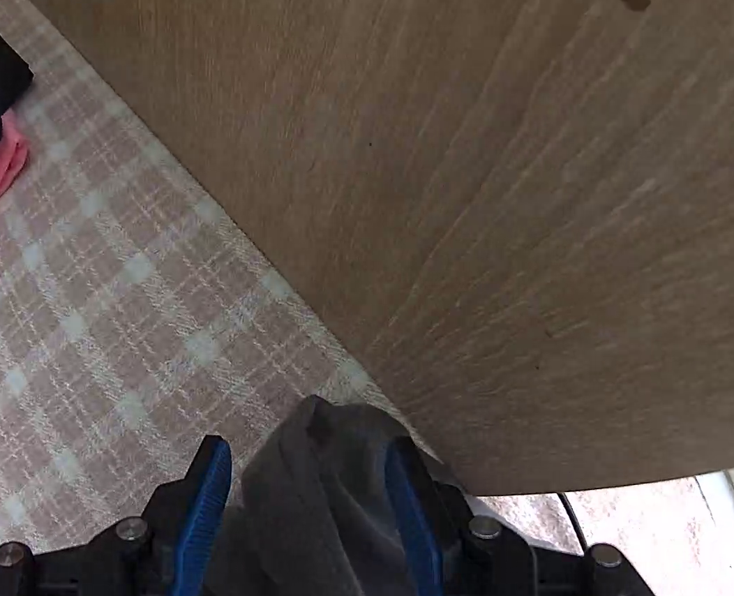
Question: In this picture, how far from the camera is the point at 75,262 in m?
Answer: 0.145

Question: How far apart are the point at 47,392 and the point at 75,262 in real space, point to point in m?
Answer: 0.054

Question: Looking at this photo, is the point at 4,26 or the point at 217,412 farther from where the picture was taken?
Answer: point at 4,26

